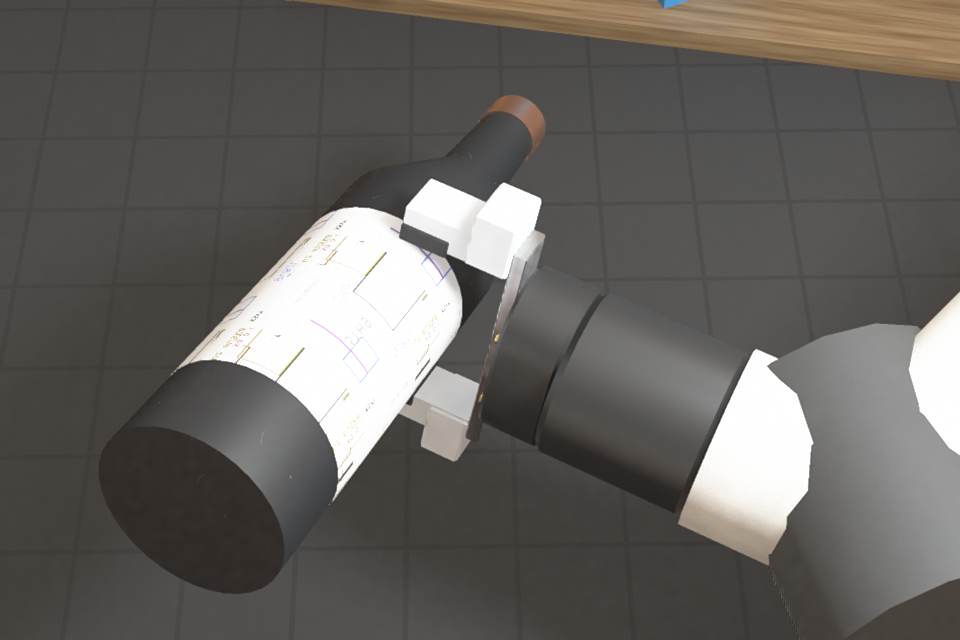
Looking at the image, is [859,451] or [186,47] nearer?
[859,451]

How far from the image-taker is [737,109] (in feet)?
3.063

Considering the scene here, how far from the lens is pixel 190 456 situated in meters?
0.541

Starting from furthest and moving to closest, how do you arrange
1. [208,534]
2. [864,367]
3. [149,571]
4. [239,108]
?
1. [239,108]
2. [149,571]
3. [864,367]
4. [208,534]

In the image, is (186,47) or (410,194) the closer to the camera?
(410,194)

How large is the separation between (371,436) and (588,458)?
0.294 ft

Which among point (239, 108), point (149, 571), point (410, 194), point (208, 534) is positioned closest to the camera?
point (208, 534)

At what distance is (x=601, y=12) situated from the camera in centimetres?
96.0

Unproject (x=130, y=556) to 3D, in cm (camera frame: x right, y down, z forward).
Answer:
(-16.9, 11.4, 76.5)

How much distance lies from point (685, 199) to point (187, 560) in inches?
16.45

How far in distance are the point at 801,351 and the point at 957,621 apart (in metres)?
0.116

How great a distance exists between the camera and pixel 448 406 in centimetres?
68.1

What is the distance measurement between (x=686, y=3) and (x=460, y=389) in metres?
0.378

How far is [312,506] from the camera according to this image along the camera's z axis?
0.562m

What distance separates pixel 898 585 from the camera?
561 mm

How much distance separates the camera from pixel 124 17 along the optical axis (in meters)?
0.977

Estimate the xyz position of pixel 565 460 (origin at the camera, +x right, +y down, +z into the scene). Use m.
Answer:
(0.034, 0.057, 0.639)

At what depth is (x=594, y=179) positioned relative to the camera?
90.2 cm

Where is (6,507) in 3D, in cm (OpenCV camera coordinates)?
(-23.3, 9.2, 78.0)

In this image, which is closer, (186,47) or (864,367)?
(864,367)

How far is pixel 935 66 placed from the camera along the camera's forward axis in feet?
3.086

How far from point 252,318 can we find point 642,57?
0.441 meters

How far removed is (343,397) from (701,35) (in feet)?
1.512
